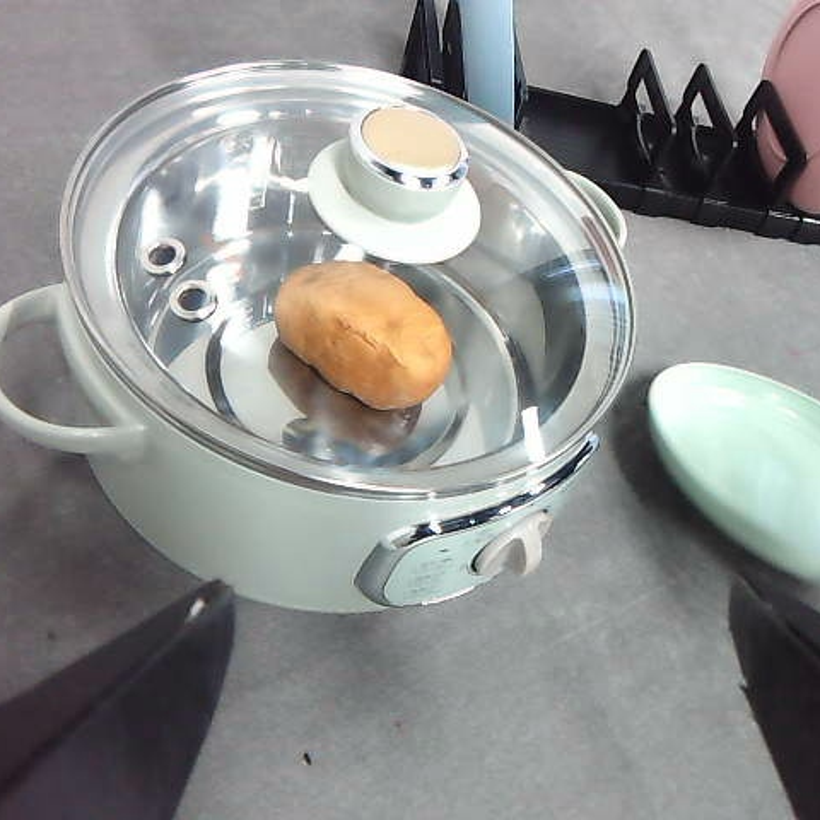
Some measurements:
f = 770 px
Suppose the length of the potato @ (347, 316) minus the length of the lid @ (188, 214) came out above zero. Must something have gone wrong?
yes
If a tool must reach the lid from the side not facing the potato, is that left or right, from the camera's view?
left
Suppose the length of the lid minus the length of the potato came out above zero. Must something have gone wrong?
no
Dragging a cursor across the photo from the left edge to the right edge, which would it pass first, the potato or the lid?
the lid
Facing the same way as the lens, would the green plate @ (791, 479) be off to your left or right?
right
